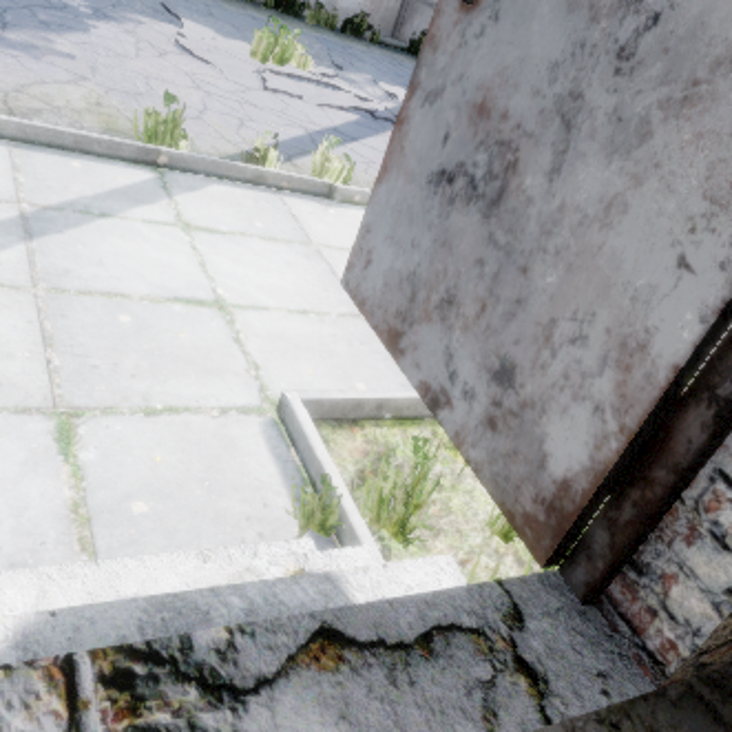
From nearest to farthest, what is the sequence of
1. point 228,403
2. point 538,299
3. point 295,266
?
point 538,299, point 228,403, point 295,266

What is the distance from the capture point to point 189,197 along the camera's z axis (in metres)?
5.50

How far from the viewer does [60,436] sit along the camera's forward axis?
303 centimetres

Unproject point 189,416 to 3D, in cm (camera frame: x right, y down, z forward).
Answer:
(-83, 25, 340)

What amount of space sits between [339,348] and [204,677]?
3.42m

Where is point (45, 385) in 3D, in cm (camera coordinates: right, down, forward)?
(-143, 10, 326)

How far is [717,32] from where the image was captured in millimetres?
1181

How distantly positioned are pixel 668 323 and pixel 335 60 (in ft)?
38.1

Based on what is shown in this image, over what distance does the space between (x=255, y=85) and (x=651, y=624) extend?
344 inches

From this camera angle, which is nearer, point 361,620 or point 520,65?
point 361,620

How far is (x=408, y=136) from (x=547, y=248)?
67cm

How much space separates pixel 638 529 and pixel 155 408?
2558 millimetres

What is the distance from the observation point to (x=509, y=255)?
5.25 ft

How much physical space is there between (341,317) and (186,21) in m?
7.26

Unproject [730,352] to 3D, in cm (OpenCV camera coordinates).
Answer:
(62, -2, 117)

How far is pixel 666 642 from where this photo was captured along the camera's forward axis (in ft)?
4.16

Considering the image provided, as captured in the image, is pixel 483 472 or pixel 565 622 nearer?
pixel 565 622

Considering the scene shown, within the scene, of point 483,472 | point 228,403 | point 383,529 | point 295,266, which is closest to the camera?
point 483,472

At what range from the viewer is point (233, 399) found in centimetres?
362

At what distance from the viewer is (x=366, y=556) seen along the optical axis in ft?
7.12

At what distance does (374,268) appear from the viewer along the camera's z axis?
6.92ft

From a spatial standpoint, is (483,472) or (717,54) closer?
(717,54)

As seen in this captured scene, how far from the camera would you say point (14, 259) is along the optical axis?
4029mm
